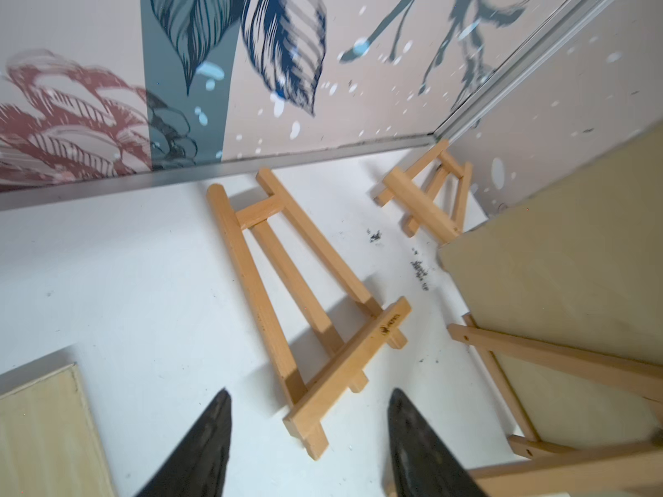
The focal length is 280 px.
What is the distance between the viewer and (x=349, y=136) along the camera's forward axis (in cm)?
51.8

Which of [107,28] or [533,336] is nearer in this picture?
[107,28]

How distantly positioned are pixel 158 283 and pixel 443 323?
39.0 centimetres

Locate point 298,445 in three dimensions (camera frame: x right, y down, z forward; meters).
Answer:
(-0.034, 0.179, 0.273)

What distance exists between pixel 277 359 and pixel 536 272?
258mm

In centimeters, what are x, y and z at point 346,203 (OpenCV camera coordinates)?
(2.2, -6.6, 44.0)

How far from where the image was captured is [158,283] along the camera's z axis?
262 millimetres

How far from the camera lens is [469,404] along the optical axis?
0.40m

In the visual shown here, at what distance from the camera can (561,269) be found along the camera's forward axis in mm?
259

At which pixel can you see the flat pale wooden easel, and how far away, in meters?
(292, 276), 0.324 meters

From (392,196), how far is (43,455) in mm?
470

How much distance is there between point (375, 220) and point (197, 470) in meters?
0.42

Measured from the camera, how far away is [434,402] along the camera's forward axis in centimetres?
37.7

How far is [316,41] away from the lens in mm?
312

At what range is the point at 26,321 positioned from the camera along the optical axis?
204mm

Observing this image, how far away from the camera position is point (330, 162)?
1.507ft

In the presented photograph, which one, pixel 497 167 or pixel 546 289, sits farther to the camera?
pixel 497 167

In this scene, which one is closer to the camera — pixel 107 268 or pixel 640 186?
pixel 640 186

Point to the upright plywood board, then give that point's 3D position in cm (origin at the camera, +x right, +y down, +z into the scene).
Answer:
(579, 237), at (19.3, -0.9, 23.7)
